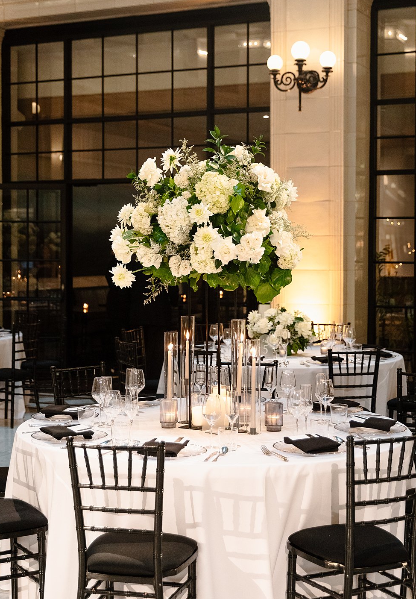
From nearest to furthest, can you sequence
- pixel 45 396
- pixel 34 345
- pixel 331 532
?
pixel 331 532
pixel 34 345
pixel 45 396

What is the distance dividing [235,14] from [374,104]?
1.96m

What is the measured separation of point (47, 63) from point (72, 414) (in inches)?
293

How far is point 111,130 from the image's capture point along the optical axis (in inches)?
419

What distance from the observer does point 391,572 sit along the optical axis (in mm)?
4114

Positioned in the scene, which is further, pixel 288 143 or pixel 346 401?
pixel 288 143

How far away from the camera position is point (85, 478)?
150 inches

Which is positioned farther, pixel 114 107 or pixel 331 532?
pixel 114 107

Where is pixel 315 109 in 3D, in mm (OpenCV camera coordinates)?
(1122, -1983, 8963)

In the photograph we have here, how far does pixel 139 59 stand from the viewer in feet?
34.4

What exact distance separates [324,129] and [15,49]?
458 centimetres

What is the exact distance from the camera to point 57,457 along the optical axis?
3.91 m

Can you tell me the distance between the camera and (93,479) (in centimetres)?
383

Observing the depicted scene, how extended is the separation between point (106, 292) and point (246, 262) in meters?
7.35

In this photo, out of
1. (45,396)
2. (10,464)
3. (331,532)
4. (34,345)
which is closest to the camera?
(331,532)

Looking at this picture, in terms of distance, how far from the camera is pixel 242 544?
3.74m

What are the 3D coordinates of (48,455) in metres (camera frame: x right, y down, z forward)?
(-0.73, 0.71, 3.95)

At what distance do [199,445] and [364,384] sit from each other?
329cm

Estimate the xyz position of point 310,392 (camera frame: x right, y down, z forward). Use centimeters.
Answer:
(51, 47, 434)

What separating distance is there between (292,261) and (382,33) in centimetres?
602

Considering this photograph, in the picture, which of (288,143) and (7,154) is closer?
(288,143)

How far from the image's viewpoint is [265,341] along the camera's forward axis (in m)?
7.28

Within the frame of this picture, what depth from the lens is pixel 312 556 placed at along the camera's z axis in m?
3.56
